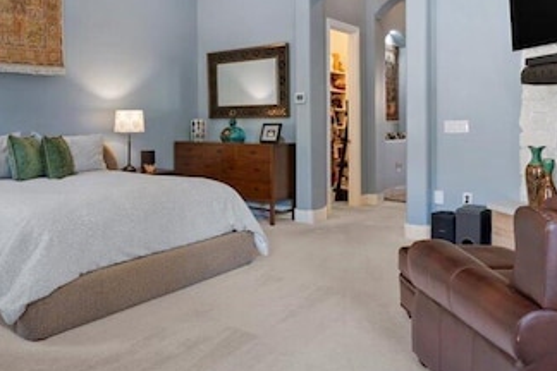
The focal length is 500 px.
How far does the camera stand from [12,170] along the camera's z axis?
3768 millimetres

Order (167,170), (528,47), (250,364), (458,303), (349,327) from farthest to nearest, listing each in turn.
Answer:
(167,170) → (528,47) → (349,327) → (250,364) → (458,303)

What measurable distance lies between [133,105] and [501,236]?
149 inches

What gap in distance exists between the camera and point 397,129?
8.81 m

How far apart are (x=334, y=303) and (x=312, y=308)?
17 cm

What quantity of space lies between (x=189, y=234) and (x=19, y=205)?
3.78ft

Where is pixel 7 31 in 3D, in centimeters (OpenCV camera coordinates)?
(-246, -139, 411)

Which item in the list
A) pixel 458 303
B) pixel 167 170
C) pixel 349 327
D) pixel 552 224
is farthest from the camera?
pixel 167 170

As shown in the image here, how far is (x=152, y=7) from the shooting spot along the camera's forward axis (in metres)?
5.64

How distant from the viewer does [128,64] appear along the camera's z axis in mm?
5432

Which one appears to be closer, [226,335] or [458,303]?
[458,303]

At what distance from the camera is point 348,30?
648 centimetres

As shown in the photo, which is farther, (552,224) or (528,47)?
(528,47)

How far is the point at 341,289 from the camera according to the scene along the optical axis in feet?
11.7

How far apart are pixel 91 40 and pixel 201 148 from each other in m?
1.75

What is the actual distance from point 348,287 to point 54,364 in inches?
77.0

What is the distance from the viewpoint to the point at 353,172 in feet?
23.0

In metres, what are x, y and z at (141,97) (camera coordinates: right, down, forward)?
(-1.61, -1.04, 5.65)

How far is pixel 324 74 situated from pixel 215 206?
271 centimetres

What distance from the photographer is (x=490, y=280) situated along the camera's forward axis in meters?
1.92

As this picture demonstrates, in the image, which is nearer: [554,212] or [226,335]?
[554,212]

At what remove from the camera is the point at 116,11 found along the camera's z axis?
17.1 ft

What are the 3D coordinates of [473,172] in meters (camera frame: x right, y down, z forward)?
(1.67, -0.16, 4.87)
